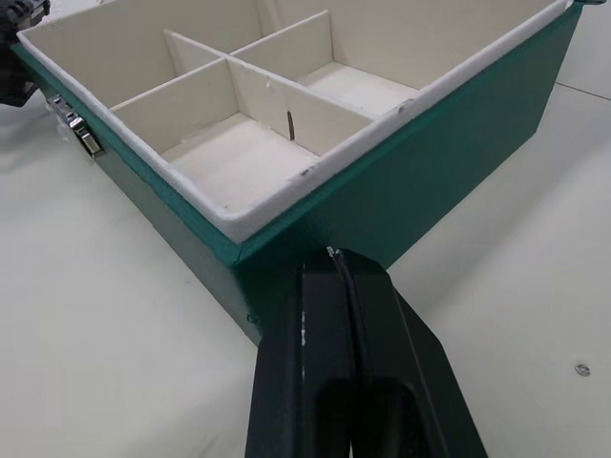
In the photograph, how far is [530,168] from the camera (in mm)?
169

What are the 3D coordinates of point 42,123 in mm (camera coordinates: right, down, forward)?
(-186, -76, 262)

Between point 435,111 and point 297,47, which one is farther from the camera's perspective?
point 297,47

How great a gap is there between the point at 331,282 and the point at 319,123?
12.2 cm

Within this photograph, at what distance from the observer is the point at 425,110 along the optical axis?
10.5 centimetres

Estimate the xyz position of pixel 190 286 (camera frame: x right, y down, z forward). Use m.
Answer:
(-0.046, 0.023, 0.152)

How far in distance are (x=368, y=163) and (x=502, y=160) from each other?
0.359 ft

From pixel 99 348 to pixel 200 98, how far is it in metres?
0.137

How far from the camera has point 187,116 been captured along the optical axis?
207mm

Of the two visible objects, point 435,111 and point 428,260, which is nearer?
point 435,111

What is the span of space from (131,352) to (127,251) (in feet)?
0.170

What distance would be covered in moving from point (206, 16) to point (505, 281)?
9.68 inches

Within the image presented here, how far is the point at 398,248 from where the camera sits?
141 millimetres

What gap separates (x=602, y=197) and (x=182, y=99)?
0.205m

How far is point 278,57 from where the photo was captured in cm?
22.5

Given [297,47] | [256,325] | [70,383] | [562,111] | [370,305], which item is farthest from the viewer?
[297,47]

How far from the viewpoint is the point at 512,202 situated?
0.158 meters

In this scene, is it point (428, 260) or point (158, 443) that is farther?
point (428, 260)

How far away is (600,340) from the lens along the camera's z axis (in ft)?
0.387

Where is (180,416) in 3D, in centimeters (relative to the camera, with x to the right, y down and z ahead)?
(-4.0, 6.0, 11.9)

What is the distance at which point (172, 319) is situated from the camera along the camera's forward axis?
0.472 ft

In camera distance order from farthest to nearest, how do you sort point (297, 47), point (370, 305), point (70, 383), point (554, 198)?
point (297, 47), point (554, 198), point (70, 383), point (370, 305)

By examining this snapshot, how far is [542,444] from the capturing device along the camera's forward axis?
10.2cm
